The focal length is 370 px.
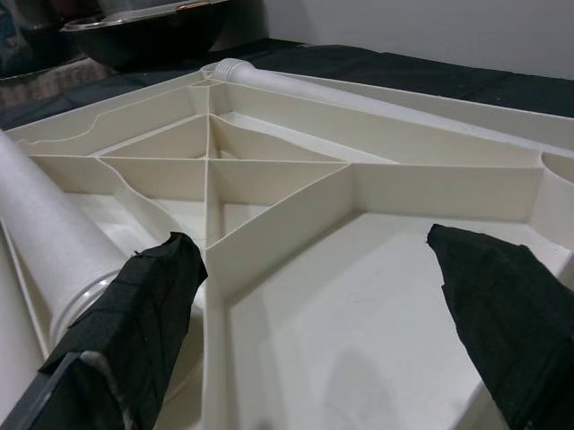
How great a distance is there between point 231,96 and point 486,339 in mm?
386

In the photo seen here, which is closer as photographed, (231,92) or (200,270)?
(200,270)

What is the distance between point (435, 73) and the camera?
45.3 centimetres

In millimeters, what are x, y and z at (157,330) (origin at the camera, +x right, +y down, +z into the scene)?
(-27, 24, 74)

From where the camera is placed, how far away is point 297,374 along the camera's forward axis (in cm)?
14.8

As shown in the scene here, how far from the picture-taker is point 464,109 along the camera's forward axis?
0.867 feet

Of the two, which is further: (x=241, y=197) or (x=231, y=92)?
(x=231, y=92)

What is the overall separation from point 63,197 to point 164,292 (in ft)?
0.573

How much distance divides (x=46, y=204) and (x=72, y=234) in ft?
0.138

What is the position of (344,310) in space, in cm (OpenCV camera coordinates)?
(2.6, 4.6, 17.2)

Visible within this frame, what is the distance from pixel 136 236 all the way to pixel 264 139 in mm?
121

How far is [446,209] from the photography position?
213 mm

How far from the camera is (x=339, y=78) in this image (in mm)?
478

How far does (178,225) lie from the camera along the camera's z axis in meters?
0.210

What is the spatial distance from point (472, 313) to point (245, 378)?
101 mm

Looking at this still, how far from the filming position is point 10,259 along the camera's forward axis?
17.3 cm

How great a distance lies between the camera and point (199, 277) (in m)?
0.102

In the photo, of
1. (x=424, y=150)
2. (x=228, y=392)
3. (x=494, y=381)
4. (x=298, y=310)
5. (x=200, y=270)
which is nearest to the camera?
(x=494, y=381)

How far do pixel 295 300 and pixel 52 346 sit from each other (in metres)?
0.102

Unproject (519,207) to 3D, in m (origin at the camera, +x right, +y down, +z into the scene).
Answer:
(0.126, -0.003, 0.199)

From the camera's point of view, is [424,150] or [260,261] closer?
[260,261]

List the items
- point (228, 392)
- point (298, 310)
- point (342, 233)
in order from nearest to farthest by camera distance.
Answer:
point (228, 392)
point (298, 310)
point (342, 233)

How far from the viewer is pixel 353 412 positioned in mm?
132
